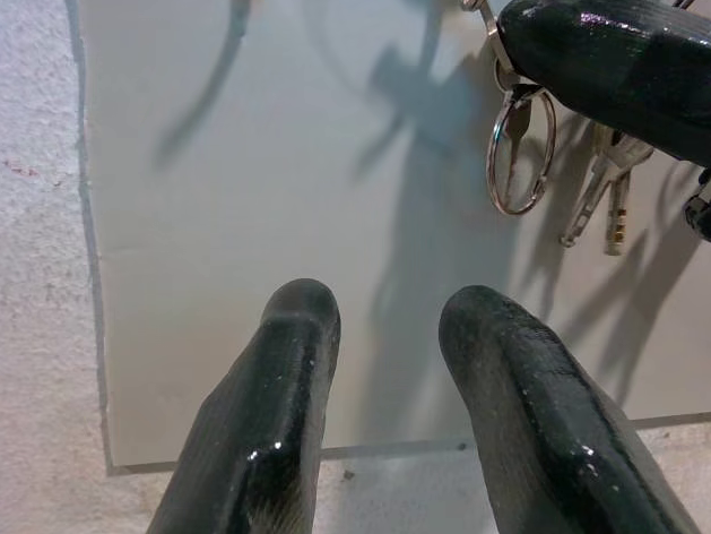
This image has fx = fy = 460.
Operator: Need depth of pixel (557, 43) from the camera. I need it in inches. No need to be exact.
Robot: Pixel (557, 43) sits 5 inches from the camera.
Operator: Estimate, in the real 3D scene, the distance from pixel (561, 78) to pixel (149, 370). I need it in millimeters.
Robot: Pixel (149, 370) lies at a distance from pixel (561, 78) of about 168 millimeters.
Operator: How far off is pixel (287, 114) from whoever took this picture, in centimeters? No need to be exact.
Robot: Relative to the camera, pixel (287, 114) sits at a depth of 15 centimeters.
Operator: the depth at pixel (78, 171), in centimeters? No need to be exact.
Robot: From the lens, pixel (78, 171) is about 15 centimeters away.
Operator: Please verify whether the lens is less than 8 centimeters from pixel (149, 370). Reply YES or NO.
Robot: NO
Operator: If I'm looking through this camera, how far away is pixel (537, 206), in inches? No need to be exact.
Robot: Along the camera's viewing axis, pixel (537, 206) is 7 inches out.
